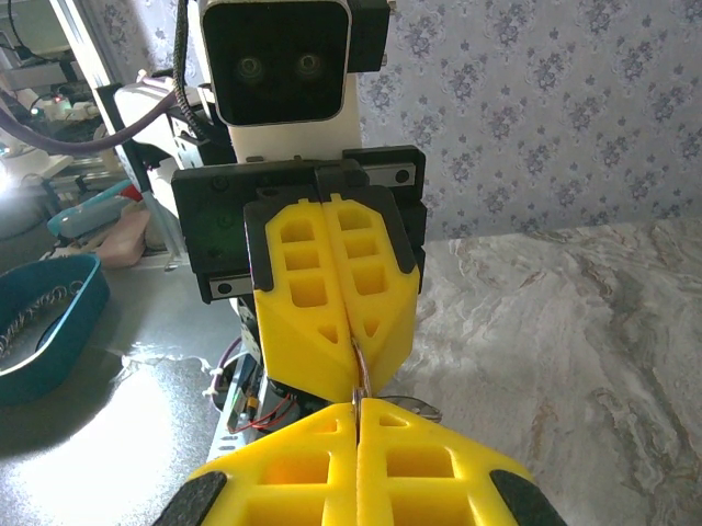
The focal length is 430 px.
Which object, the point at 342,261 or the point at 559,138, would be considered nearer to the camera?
the point at 342,261

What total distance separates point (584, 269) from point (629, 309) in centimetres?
8.6

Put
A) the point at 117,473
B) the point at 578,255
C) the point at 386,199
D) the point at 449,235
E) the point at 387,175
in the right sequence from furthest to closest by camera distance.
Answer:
1. the point at 449,235
2. the point at 578,255
3. the point at 117,473
4. the point at 387,175
5. the point at 386,199

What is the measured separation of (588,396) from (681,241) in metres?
0.334

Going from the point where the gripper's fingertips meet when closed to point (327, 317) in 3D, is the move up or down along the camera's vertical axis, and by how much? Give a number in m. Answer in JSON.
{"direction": "up", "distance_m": 0.021}

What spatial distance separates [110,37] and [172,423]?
516mm

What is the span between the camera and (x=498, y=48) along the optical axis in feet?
1.875

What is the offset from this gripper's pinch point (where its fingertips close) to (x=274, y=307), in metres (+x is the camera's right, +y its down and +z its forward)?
(-0.023, -0.023, 0.026)

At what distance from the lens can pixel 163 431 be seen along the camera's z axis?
1.525 feet

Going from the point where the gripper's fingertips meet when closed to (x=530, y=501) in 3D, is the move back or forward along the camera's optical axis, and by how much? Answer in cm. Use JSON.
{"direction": "back", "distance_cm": 3.7}

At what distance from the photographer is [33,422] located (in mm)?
496

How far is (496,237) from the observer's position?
2.206 feet

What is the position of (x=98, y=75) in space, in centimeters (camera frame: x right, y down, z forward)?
(-34.4, -25.5, 57.3)

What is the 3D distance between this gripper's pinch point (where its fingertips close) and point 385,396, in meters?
0.388

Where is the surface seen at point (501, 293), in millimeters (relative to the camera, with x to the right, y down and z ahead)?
(199, 40, 570)

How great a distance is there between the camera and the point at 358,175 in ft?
0.520

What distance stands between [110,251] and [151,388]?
1.113 feet

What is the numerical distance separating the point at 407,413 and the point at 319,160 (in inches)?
4.70

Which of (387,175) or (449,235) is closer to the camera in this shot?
(387,175)

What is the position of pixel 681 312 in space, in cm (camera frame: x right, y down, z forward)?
(39.0, 5.8, 50.1)

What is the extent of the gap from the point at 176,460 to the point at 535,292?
1.546 feet

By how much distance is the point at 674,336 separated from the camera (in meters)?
0.475

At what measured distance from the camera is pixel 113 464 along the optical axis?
0.441m

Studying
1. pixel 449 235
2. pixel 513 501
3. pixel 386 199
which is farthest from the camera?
pixel 449 235

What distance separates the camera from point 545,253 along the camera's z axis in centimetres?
62.4

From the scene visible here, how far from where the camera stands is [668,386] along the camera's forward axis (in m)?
0.428

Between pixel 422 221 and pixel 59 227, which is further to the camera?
pixel 59 227
